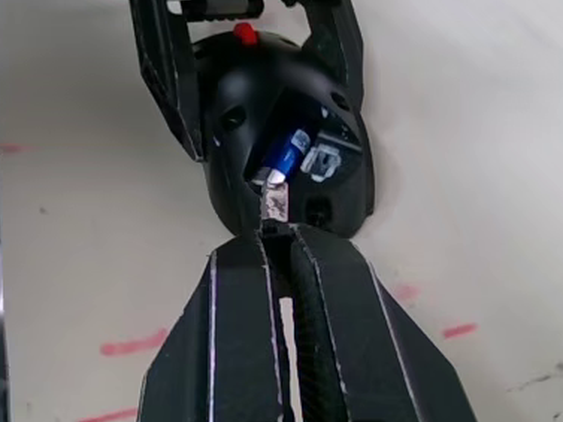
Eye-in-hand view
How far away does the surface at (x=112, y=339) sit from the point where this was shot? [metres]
Looks like 0.177m.
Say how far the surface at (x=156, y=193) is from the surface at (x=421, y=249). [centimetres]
Best guess: 9.7cm.
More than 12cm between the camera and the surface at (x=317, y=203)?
Yes
